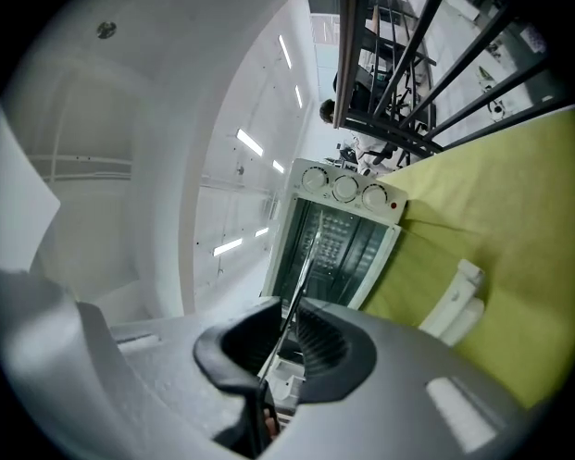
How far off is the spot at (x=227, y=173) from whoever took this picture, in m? The camera is 3.183 m from the spot at (x=227, y=173).
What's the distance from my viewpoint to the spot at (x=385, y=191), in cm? Depth: 23.9 cm.
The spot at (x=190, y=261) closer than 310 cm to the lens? yes
